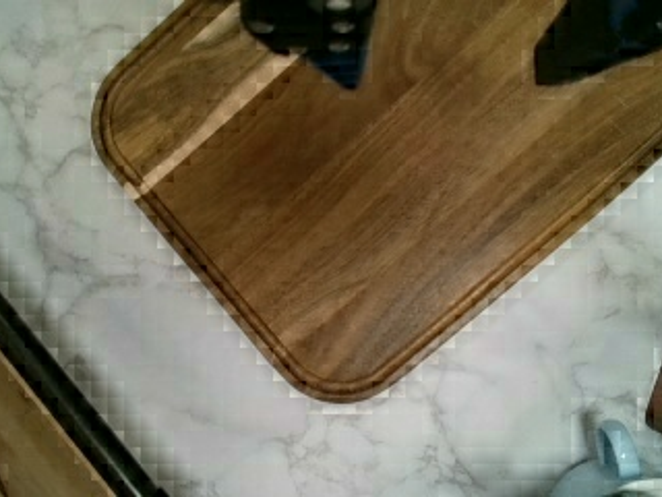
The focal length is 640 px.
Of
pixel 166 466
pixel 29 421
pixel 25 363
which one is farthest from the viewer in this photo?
pixel 166 466

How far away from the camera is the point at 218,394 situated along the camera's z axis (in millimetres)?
471

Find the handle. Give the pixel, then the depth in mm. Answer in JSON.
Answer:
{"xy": [11, 342], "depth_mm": 393}

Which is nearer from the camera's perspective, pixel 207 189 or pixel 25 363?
pixel 25 363

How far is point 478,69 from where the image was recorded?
17.75 inches

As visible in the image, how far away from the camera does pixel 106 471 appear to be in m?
0.38

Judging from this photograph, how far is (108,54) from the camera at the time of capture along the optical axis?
48.4 cm

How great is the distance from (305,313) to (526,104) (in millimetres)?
214

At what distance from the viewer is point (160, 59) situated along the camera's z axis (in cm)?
47.4

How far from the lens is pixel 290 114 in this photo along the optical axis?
1.512 ft

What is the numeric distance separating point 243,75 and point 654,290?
0.33 metres

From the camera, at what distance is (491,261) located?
0.44 metres

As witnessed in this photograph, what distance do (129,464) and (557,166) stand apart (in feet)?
1.12

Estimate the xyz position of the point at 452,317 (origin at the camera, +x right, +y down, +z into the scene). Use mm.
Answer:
(84, 48, 444)

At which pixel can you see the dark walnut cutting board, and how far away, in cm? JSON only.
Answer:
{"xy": [412, 208], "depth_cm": 45.0}

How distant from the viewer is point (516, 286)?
0.46 metres

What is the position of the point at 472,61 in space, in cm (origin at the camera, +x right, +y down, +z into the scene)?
(10.0, -13.2, 45.1)

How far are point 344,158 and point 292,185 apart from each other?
4.2 cm

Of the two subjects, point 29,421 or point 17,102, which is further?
point 17,102
